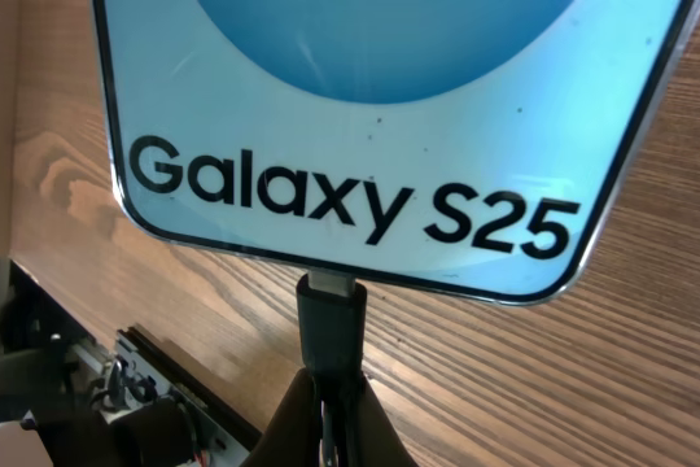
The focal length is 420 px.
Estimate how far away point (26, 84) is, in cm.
63.0
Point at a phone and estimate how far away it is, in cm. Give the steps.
Position in the image: (380, 140)
Edges: (110, 152), (634, 152)
Span in pixels = 634 − 110 = 524 px
Physical span ≈ 6.8 cm
Depth = focal length × physical span / span in pixels = 420 × 6.8 / 524 = 5.5 cm
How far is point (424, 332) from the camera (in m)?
0.283
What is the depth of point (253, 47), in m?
0.052
